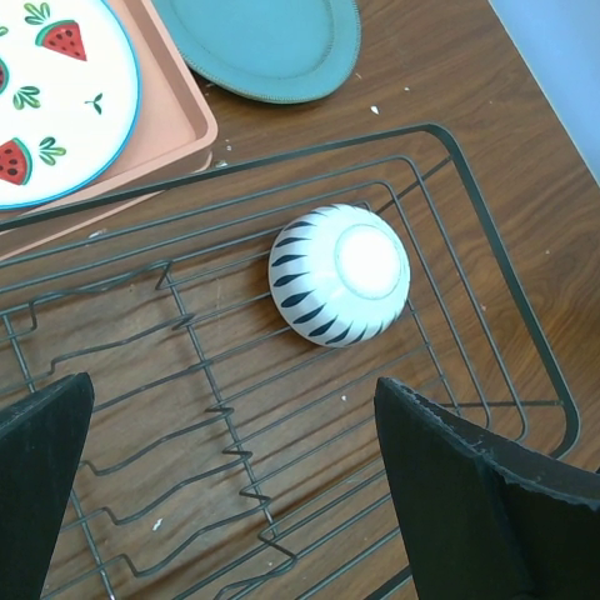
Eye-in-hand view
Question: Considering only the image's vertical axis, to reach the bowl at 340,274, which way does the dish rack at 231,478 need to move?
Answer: Up.

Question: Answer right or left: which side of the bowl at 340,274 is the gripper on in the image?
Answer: Left.

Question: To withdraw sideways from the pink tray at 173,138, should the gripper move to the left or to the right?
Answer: Right.

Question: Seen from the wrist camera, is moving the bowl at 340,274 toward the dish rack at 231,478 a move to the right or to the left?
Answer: Left.

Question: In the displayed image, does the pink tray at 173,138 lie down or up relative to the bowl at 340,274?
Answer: Up.

